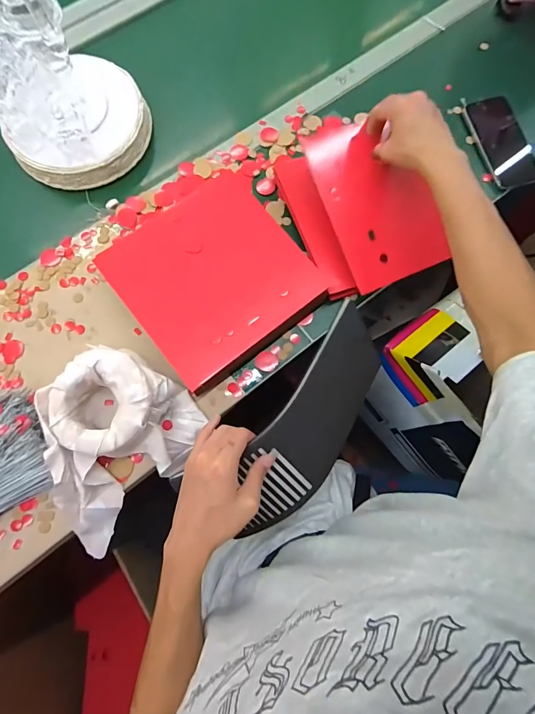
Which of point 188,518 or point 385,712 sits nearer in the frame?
point 385,712

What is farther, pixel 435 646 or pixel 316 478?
pixel 316 478

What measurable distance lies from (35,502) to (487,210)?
24.43 inches

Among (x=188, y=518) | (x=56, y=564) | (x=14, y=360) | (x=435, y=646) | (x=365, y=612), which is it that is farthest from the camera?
(x=56, y=564)

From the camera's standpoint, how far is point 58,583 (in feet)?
2.83

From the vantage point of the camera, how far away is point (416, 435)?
68.8 cm

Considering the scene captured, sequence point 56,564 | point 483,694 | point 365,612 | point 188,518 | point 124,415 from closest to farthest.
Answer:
1. point 483,694
2. point 365,612
3. point 188,518
4. point 124,415
5. point 56,564

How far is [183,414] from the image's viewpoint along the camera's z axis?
1.564 feet

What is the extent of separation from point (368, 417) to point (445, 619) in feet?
2.21

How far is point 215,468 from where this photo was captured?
344 mm

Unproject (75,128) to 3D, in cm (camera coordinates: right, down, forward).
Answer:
(-25.8, -30.6, 48.5)

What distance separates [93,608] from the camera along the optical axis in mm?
899

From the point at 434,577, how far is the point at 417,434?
492 millimetres

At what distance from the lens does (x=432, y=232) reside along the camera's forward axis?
531 mm

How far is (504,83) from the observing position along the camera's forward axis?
62.6cm

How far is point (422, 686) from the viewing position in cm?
16.5

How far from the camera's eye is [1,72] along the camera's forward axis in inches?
18.99

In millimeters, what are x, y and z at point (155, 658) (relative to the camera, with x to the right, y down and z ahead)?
(-109, 292, 351)

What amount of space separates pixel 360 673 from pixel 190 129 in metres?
0.94

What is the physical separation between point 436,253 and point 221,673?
1.741 feet

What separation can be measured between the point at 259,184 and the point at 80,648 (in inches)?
43.24

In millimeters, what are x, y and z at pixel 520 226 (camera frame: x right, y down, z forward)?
(930, -480, 1334)

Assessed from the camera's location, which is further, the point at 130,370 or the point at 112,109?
the point at 112,109
